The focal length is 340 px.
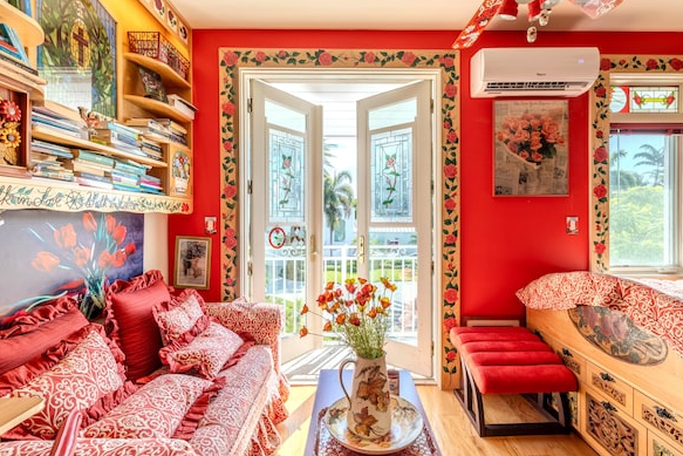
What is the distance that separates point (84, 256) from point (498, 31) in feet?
10.1

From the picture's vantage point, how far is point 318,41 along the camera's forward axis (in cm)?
256

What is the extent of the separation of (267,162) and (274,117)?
409 millimetres

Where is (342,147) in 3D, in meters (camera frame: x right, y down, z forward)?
(0.03, -1.40, 5.82)

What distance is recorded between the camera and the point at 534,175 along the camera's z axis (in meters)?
2.53

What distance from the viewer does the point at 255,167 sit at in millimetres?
2746

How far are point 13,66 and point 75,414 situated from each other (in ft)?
3.46

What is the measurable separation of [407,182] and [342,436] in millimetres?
1985

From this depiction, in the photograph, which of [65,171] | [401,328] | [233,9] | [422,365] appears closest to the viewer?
[65,171]

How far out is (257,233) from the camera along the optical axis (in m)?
2.78

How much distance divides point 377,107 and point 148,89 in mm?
1727

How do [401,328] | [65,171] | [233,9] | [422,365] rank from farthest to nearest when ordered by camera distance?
[401,328] > [422,365] > [233,9] > [65,171]

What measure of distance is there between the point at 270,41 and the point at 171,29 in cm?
67

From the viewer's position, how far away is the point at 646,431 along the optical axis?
1.57 metres

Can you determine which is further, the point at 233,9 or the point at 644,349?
the point at 233,9

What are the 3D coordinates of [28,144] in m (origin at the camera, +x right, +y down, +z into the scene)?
(-1.05, -0.28, 1.15)

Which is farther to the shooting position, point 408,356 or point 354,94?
point 354,94

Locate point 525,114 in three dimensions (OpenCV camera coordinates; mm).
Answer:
(1396, -862, 2516)

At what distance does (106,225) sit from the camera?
189cm

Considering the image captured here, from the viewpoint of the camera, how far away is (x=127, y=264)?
2080 mm

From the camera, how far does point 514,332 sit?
2.36m

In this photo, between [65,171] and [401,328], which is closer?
[65,171]

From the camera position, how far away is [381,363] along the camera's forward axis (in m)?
1.24
